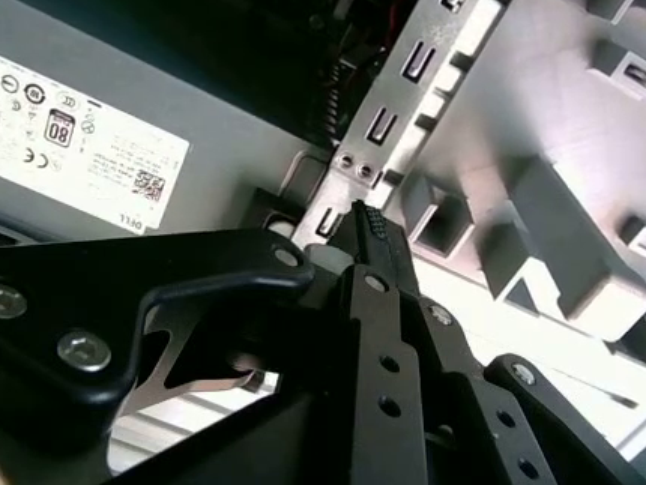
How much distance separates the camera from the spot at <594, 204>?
37.6 centimeters.
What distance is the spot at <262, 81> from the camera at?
23.8 centimeters.
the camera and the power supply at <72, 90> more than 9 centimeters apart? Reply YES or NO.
YES.
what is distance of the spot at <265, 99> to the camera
21.8 centimeters.
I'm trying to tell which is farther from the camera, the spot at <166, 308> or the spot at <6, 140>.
The spot at <6, 140>.
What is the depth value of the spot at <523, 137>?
35.7 centimeters.
